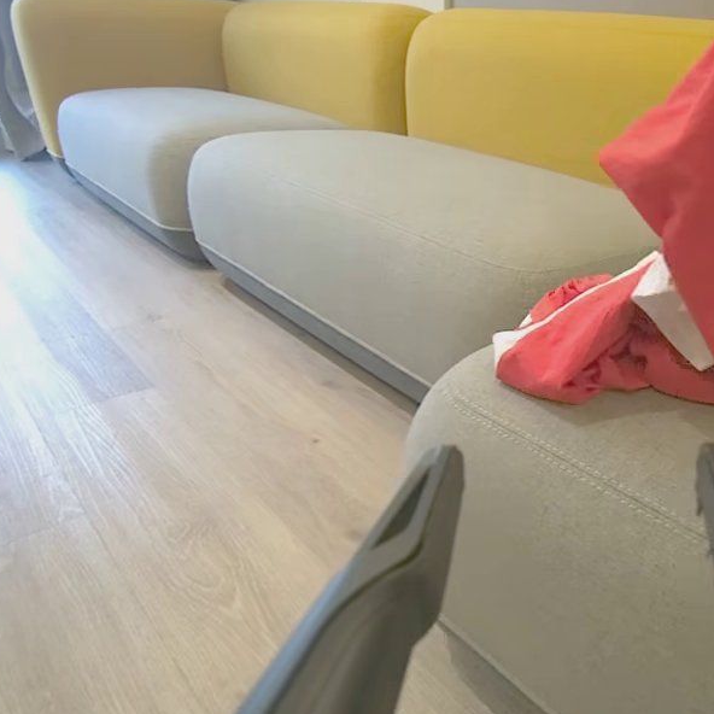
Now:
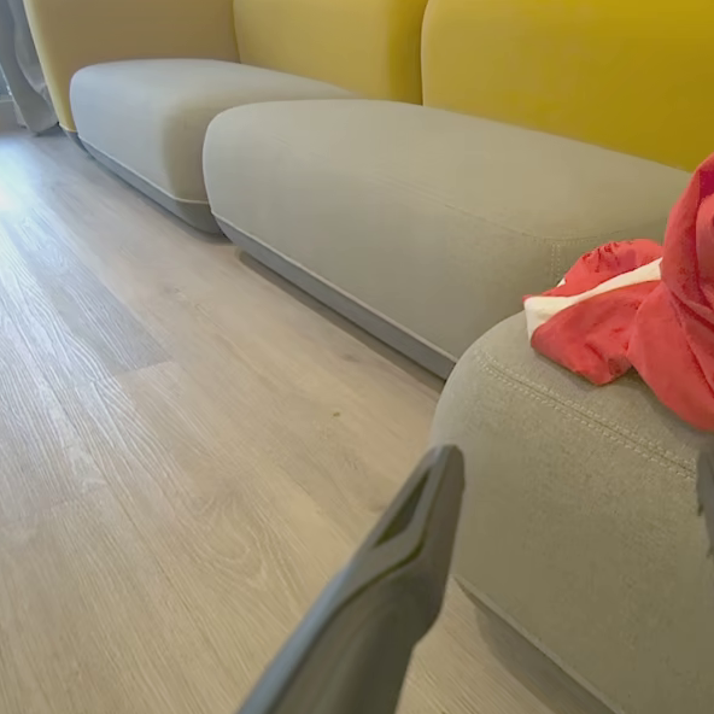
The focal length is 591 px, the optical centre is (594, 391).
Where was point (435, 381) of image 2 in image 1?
[411, 409]
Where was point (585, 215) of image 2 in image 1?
[558, 247]
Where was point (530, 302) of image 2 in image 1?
[498, 336]
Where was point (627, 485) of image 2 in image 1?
[582, 517]
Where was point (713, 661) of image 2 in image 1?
[664, 687]
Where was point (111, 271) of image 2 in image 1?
[95, 298]
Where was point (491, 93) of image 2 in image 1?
[474, 124]
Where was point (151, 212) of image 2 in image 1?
[136, 239]
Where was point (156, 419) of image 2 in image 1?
[135, 446]
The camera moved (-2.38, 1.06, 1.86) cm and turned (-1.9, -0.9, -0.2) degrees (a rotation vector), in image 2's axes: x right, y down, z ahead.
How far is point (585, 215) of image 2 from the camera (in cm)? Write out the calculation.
In image 1: (558, 247)
Lens distortion: small
Without the rotation = (558, 247) rotated by (1.9, 0.9, 0.2) degrees = (568, 226)
Disparity in x = 568 - 585 = -17 px
Pixels from centre = 568 - 594 = -26 px
Depth = (focal length · move right - pixels from centre · move ahead) / disparity = (591 · (-2.38) - (-26) · 1.86) / (-17) = (-1406.58 - (-48.36)) / (-17) = -1358.22 / (-17) = 79.9 cm
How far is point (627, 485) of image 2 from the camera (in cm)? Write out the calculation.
In image 1: (582, 517)
Lens distortion: small
Without the rotation = (582, 517) rotated by (1.9, 0.9, 0.2) degrees = (591, 497)
Disparity in x = 591 - 627 = -36 px
Pixels from centre = 591 - 594 = -3 px
Depth = (focal length · move right - pixels from centre · move ahead) / disparity = (591 · (-2.38) - (-3) · 1.86) / (-36) = (-1406.58 - (-5.58)) / (-36) = -1401 / (-36) = 38.9 cm
